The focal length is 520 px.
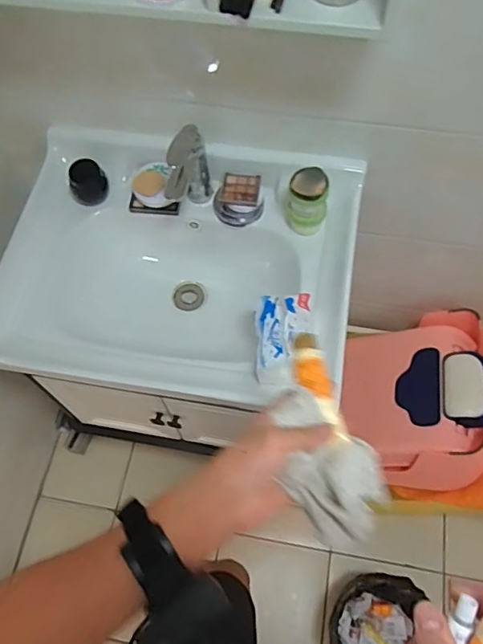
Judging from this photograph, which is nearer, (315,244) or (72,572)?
(72,572)

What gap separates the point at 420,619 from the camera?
34.1cm

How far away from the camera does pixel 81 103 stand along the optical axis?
0.96m

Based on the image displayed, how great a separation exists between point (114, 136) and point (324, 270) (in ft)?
1.60

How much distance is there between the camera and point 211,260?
3.393ft

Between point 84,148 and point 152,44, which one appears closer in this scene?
point 152,44

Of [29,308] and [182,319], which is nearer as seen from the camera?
[29,308]

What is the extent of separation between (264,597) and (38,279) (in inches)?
40.39

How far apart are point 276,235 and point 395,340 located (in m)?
0.52

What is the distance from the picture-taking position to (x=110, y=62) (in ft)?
3.03

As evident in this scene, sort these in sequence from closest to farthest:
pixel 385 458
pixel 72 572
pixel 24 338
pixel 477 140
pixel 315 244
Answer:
pixel 72 572, pixel 24 338, pixel 315 244, pixel 477 140, pixel 385 458

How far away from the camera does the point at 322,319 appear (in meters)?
0.85

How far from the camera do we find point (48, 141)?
985 millimetres

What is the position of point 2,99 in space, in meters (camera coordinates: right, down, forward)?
(-0.437, -0.405, 0.944)

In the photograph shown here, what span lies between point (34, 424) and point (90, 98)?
0.87 meters

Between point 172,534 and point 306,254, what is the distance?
630 millimetres

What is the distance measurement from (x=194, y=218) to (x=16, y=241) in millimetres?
325

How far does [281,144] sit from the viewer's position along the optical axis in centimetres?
96.1

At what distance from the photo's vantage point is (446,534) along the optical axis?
4.658 ft

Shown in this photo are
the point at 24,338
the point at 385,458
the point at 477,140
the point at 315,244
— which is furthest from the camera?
the point at 385,458

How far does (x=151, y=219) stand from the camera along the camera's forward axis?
3.299 ft

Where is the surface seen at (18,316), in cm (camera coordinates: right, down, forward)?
(-38.5, -0.9, 89.5)

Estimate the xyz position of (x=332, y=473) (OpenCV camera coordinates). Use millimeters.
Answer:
(80, 133, 454)
